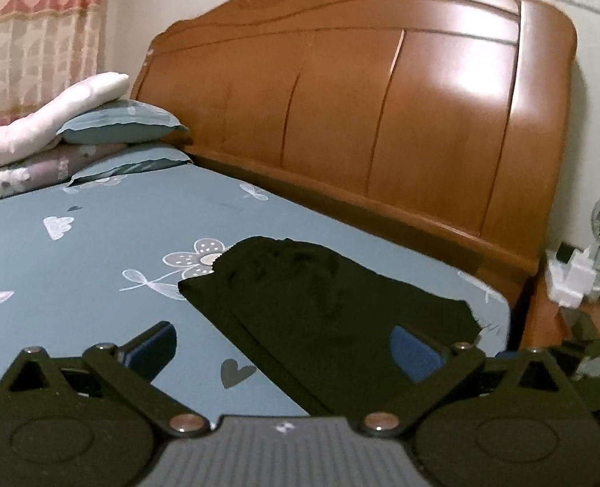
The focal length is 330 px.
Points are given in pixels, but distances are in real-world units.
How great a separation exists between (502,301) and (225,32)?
115.9cm

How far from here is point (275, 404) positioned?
11.25 inches

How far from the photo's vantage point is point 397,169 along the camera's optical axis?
2.041 feet

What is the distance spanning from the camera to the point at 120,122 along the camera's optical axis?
86.8 centimetres

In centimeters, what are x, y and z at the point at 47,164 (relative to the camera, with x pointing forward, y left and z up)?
(76.9, 76.8, 24.6)

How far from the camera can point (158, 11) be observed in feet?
4.650

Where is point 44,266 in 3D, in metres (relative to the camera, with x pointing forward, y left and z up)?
(0.419, 0.418, -0.037)

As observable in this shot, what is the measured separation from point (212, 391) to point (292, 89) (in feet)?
2.378

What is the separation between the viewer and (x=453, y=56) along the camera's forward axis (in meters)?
0.521

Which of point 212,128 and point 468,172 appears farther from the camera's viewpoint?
point 212,128

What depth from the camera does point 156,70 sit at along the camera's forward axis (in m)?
1.290

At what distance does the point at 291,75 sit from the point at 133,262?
60.8cm

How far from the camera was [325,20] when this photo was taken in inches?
28.36

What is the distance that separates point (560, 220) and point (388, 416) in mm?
704

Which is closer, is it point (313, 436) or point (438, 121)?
point (313, 436)

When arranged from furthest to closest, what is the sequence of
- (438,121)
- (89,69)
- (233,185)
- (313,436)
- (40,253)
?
(89,69)
(233,185)
(438,121)
(40,253)
(313,436)

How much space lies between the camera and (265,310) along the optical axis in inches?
14.38

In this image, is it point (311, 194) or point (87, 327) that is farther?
point (311, 194)

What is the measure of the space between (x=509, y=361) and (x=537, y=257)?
1.729ft

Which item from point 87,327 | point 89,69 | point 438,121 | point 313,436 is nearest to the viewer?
point 313,436

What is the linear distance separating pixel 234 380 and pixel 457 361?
271 mm

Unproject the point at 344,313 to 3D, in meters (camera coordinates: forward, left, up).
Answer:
(0.376, -0.053, -0.082)

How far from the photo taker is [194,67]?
107.5cm
